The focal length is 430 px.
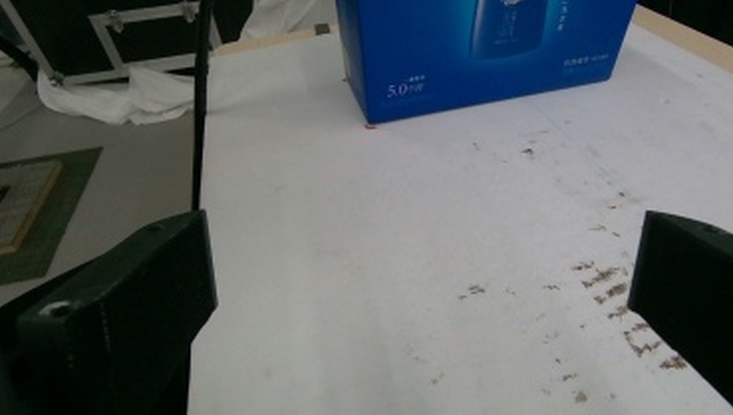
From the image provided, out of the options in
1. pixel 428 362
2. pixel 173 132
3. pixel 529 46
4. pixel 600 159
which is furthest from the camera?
pixel 173 132

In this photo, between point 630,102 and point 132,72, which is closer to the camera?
point 630,102

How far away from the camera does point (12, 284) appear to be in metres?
1.166

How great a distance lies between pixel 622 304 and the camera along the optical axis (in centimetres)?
23.6

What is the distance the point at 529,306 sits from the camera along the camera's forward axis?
0.240 metres

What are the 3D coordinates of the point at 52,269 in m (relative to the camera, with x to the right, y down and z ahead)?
(-0.848, 0.166, 1.192)

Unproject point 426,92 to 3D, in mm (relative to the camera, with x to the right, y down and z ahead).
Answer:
(52, -101, 374)

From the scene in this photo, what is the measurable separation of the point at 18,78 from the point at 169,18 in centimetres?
104.2

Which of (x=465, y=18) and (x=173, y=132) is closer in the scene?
(x=465, y=18)

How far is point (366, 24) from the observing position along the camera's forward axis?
12.73 inches

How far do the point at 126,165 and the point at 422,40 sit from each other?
1.452 metres

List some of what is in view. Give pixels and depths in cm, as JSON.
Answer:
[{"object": "blue box", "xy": [487, 22], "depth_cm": 34.3}]

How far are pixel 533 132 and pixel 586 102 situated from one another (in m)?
0.074

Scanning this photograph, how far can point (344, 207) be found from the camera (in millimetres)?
313

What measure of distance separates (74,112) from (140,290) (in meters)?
2.078

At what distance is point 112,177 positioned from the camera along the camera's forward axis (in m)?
1.462

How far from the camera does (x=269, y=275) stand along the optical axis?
0.275 m

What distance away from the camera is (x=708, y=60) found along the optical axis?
0.425m
